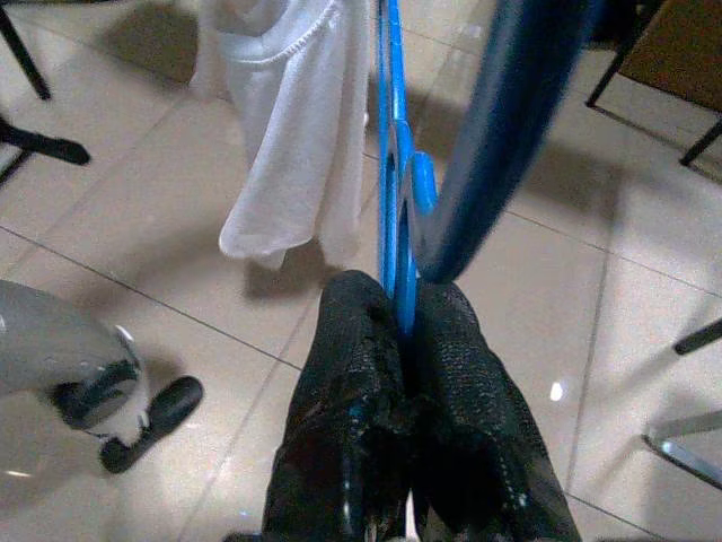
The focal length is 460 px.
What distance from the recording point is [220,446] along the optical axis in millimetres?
768

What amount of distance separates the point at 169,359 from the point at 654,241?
3.571ft

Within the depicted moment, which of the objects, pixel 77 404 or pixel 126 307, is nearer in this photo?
pixel 77 404

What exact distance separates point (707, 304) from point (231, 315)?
3.329 feet

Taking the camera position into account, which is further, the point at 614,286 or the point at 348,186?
the point at 614,286

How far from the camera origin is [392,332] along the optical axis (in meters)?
0.070

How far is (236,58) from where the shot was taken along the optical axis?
449mm

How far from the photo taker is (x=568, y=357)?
88.9 cm

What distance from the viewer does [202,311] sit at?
892 millimetres

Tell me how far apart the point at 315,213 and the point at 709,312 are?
2.964ft

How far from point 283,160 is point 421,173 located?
46.6 cm

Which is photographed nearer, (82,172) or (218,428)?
(218,428)

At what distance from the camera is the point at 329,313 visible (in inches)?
3.01

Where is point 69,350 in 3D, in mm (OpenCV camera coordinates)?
(-275, 83, 424)

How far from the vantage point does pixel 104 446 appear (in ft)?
2.434

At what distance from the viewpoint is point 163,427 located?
76.4cm

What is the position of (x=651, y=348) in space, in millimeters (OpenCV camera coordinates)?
(596, 174, 910)
